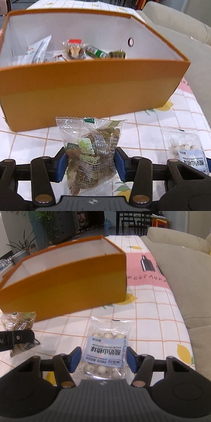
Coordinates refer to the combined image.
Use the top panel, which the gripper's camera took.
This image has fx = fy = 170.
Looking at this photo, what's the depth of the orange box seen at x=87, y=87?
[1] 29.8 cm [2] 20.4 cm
[2] 20.4 cm
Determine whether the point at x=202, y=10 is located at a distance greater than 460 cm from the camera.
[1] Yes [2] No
[2] No
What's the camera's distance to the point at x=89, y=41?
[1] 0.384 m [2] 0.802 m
[1] 0.384 m
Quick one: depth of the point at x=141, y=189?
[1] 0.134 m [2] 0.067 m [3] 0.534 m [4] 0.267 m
[2] 0.067 m
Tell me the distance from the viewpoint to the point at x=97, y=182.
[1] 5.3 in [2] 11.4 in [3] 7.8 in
[1] 5.3 in
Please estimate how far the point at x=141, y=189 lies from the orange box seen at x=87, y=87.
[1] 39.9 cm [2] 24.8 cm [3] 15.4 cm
[3] 15.4 cm
